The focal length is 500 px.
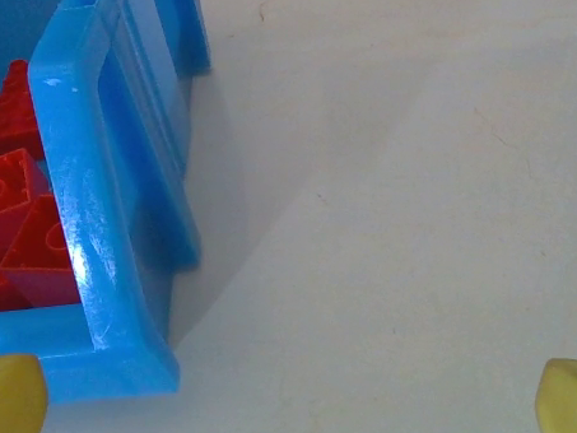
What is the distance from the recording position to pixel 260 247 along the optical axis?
206 millimetres

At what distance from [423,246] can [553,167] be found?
0.237 ft

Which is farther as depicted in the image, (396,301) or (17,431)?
(396,301)

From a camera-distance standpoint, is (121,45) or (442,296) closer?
(121,45)

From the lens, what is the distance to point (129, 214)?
0.156 metres

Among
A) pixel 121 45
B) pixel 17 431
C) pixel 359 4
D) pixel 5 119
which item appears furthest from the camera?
pixel 359 4

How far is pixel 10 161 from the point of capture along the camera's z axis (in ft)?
0.613

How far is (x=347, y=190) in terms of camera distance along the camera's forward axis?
0.725 ft

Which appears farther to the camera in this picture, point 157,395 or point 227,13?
point 227,13

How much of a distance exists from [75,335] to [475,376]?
123 mm

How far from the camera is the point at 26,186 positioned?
6.98 inches

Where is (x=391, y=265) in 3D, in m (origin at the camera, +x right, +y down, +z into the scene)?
(0.040, 0.019, 0.194)

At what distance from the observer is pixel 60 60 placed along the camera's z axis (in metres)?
0.103

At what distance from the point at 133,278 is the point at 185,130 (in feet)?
0.443

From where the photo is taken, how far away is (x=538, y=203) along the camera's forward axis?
20.5cm

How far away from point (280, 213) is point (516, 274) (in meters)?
0.096

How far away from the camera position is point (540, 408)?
0.096 m

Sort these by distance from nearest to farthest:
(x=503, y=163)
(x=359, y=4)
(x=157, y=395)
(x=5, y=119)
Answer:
(x=157, y=395) → (x=503, y=163) → (x=5, y=119) → (x=359, y=4)

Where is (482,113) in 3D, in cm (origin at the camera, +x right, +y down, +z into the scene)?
(9.5, -5.0, 24.3)

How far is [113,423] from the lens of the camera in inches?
6.57

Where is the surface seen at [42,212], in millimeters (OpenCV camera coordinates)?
(-84, -2, 170)

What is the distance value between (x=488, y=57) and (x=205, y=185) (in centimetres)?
16.9

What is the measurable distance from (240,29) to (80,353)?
0.247 m
